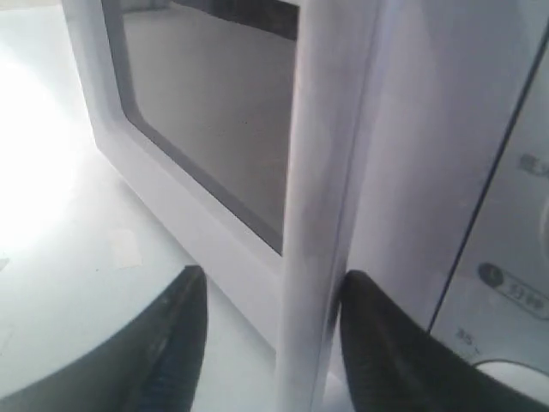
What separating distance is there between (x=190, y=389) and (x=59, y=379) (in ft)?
0.14

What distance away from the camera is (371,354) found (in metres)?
0.09

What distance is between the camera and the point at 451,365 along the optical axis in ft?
0.25

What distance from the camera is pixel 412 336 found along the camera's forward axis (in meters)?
0.08

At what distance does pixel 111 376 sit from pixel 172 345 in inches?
0.63

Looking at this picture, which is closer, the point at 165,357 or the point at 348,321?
the point at 165,357

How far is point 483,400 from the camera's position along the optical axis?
6.3 cm

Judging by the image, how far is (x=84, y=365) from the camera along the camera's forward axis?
0.07 m

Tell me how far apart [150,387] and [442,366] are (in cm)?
4.9

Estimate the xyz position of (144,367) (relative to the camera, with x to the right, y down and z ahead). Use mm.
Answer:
(-21, 29, 69)

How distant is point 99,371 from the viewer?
0.223 ft

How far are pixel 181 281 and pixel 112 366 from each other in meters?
0.04

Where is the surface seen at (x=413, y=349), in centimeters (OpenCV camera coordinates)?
(2.6, 3.0, 7.9)

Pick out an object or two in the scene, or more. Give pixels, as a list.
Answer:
- handle [317, 215]

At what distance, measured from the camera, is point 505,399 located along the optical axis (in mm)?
64

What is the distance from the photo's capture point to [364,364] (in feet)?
0.29
